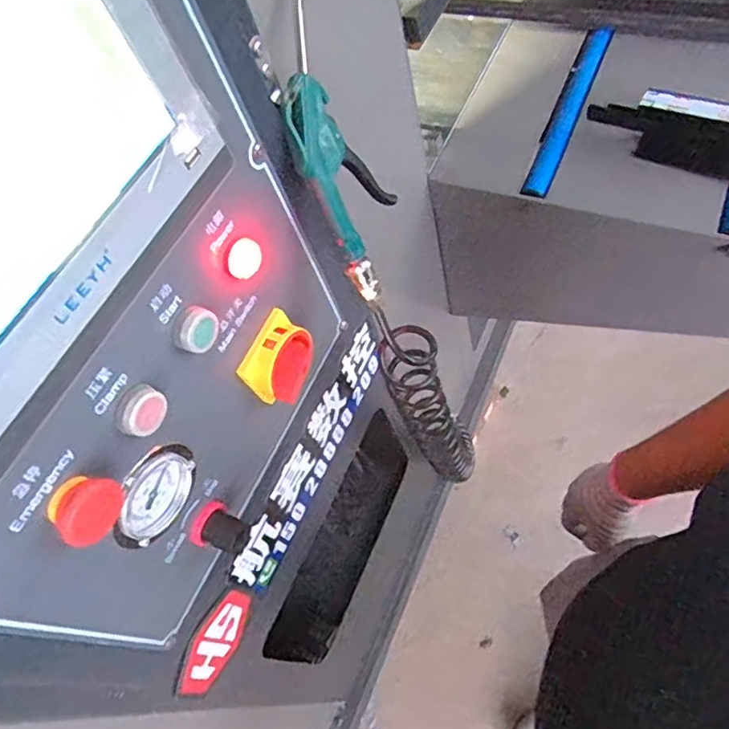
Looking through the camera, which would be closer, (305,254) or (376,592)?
(305,254)

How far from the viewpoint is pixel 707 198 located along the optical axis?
70.2 centimetres

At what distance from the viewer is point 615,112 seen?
75.8cm

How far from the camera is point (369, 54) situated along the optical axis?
68.7 cm

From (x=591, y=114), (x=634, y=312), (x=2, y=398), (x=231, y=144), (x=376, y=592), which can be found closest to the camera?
(x=2, y=398)

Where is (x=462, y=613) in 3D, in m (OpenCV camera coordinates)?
(0.236, 0.591, 1.462)

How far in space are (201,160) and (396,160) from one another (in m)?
0.509

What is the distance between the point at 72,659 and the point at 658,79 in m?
1.084

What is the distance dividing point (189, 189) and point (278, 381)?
0.622 ft

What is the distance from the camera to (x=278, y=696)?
117.8 cm

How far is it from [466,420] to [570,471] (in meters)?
0.441

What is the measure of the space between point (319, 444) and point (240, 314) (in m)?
0.285

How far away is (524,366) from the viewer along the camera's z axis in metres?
1.639

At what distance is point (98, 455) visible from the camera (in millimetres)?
386

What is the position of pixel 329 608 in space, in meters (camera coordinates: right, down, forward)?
(-0.056, 0.400, 1.023)

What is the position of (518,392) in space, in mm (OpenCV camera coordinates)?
(430, 75, 1646)

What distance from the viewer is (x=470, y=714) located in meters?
1.379

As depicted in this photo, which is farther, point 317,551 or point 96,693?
point 317,551

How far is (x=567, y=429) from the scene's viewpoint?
64.41 inches

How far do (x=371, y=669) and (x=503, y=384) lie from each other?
77.4 centimetres

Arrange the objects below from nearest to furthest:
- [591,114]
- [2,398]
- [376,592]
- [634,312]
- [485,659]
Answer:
1. [2,398]
2. [591,114]
3. [634,312]
4. [376,592]
5. [485,659]

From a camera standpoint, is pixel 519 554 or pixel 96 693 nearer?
pixel 96 693

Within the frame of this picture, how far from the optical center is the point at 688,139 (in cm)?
71.3
